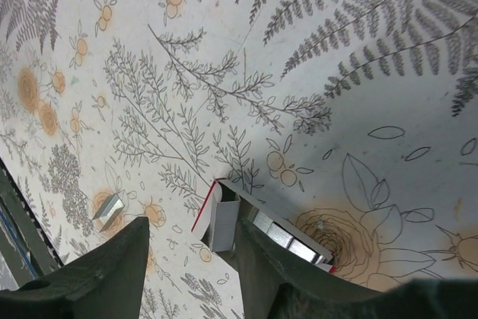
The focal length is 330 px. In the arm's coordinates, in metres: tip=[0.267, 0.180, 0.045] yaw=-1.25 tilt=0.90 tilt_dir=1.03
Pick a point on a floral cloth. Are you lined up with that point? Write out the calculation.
Floral cloth: pixel (330, 100)
Spot straight below the gripper: (220, 212)
Offset right in the picture ≈ 0.045 m
Offset up in the picture ≈ 0.055 m
Picture right, in the arm's axes = (cos(yaw), sin(yaw)) = (cos(-1.25), sin(-1.25)) = (0.315, -0.949)
Picture up, in the arm's axes = (-sin(yaw), cos(yaw)) = (0.949, 0.315)
Move = offset right * picture right + offset up * picture up = 0.045 * (0.315, -0.949) + 0.055 * (0.949, 0.315) = (0.066, -0.025) m
Target = tip + move = (0.267, 0.180) + (0.066, -0.025) = (0.333, 0.155) m
Distance to move = sqrt(0.066^2 + (-0.025)^2) = 0.071 m
Lined up (within 0.02 m)? 0.071 >= 0.02, so no
